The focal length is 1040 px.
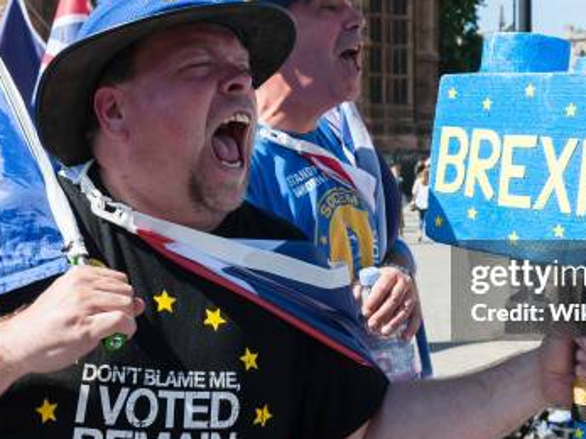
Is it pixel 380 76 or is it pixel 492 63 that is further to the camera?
pixel 380 76

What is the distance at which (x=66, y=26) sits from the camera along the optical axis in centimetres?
480

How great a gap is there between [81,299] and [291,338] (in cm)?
48

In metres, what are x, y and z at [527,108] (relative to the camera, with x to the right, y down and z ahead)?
(0.41, -0.19, 1.80)

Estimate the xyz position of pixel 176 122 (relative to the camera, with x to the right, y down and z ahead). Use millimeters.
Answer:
(-197, -165, 1771)

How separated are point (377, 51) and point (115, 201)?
2825 centimetres

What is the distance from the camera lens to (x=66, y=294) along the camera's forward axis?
5.03 feet

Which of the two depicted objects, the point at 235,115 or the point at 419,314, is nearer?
the point at 235,115

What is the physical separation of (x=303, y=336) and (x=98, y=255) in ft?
1.31

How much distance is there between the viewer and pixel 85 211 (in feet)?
6.12

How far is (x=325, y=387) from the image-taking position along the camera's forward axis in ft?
6.38

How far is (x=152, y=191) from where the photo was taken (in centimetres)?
183

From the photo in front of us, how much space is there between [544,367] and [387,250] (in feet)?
4.19

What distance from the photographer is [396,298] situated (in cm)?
249

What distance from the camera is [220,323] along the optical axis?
1.80m

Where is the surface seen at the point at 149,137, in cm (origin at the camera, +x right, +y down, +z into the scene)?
(-24, -14, 179)

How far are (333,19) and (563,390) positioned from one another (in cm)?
139

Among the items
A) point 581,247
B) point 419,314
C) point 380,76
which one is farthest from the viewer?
point 380,76

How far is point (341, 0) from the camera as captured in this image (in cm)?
284

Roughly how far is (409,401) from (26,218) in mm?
788

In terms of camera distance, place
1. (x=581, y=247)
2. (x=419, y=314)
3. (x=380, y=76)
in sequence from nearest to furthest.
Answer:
1. (x=581, y=247)
2. (x=419, y=314)
3. (x=380, y=76)

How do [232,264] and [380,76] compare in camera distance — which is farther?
[380,76]

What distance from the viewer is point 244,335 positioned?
1.81 m
